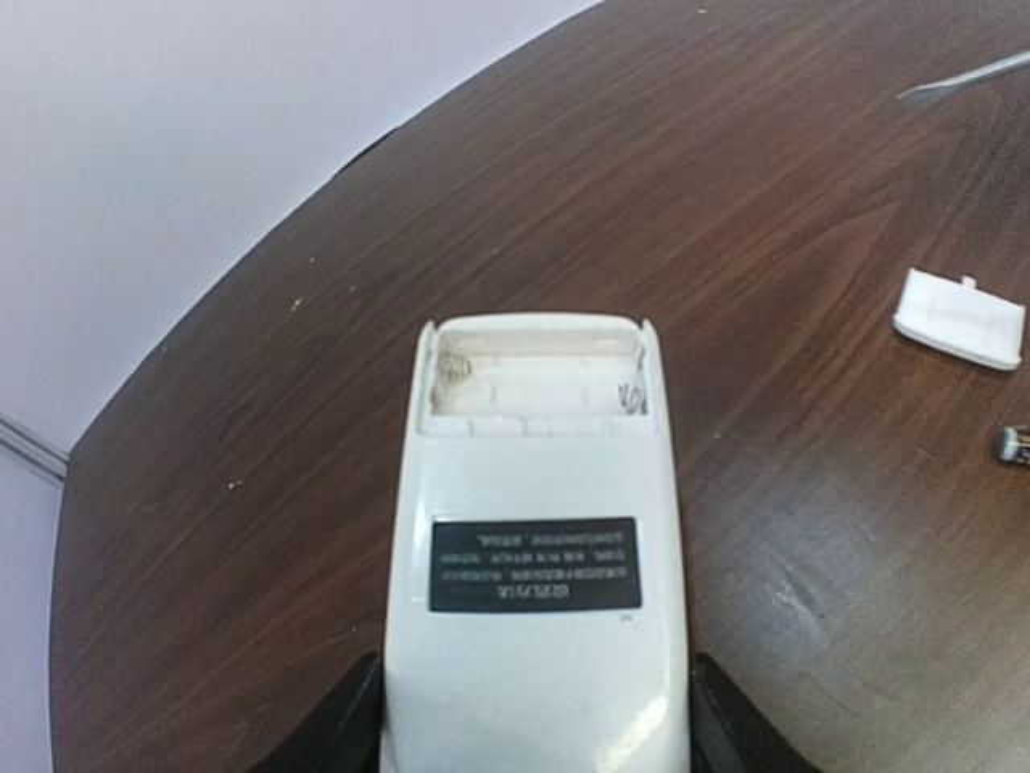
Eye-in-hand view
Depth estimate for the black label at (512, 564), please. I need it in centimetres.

about 9.2 centimetres

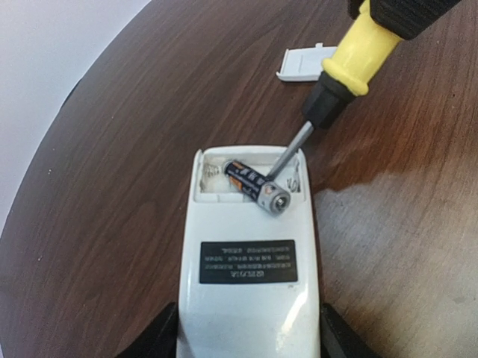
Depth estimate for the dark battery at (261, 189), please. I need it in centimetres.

about 10.2 centimetres

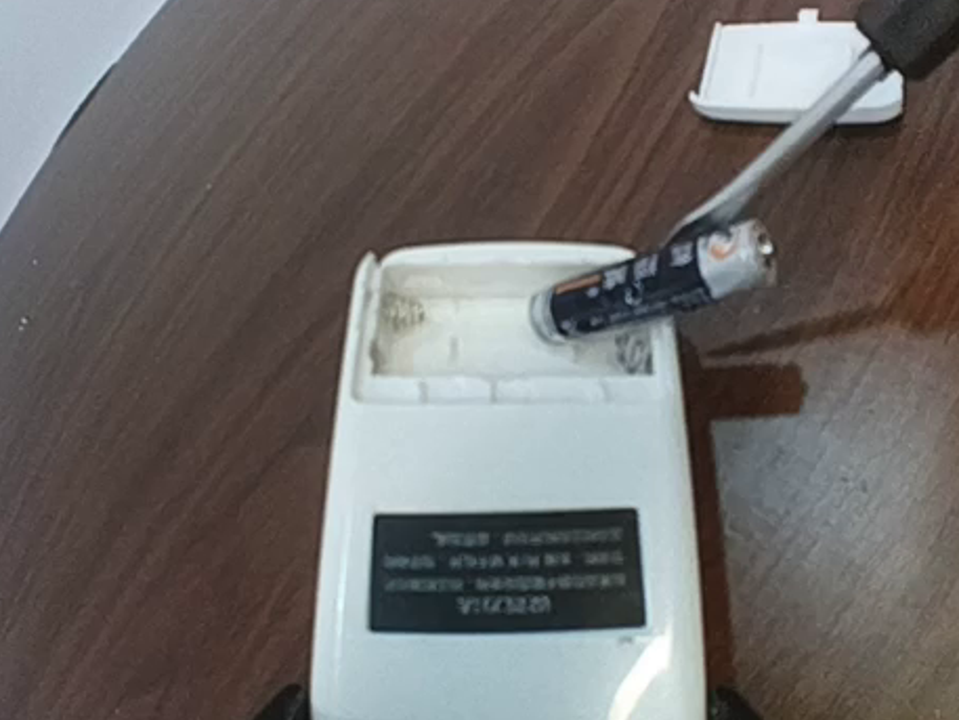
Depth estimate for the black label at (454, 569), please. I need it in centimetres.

about 9.2 centimetres

